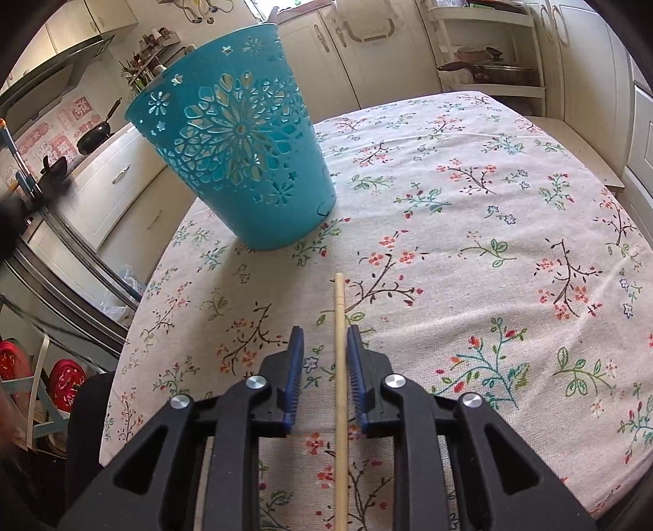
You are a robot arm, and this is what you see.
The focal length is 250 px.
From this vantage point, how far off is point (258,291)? 181 mm
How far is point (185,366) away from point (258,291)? 83 mm
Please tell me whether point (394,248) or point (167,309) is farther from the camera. point (167,309)
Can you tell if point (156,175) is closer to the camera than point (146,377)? no
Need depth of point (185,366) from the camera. 160 mm
